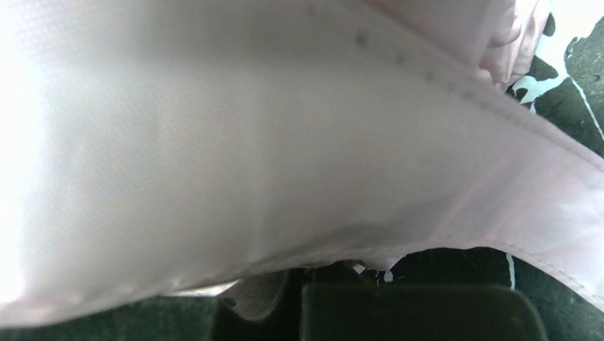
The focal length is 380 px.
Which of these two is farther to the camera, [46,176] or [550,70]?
[550,70]

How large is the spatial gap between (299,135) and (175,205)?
2.3cm

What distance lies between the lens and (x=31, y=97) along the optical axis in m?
0.05

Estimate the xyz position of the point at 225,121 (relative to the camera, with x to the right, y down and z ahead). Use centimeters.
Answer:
(-1.2, -0.8, 6.0)

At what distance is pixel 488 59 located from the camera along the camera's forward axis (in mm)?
98

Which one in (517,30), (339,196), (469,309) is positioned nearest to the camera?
(469,309)

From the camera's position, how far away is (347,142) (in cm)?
7.1

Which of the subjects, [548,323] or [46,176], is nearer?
[46,176]

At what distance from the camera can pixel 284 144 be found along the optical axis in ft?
0.21

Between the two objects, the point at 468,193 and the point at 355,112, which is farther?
the point at 468,193

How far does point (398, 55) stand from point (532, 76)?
61 millimetres

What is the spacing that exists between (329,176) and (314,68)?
0.02 m

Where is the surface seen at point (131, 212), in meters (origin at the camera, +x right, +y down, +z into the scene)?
(-0.026, 0.006, 0.059)

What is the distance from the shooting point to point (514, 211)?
0.10m

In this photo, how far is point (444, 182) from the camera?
0.09m

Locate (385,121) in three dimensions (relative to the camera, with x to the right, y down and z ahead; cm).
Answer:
(1.6, -0.9, 7.3)

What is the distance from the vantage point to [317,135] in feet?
0.22

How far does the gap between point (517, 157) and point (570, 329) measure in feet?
0.19

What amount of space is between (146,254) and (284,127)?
0.101 feet

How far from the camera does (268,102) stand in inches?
2.43

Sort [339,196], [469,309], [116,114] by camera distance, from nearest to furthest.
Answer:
[469,309]
[116,114]
[339,196]

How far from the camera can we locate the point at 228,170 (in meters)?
0.06

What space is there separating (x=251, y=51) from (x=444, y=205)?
0.06 meters
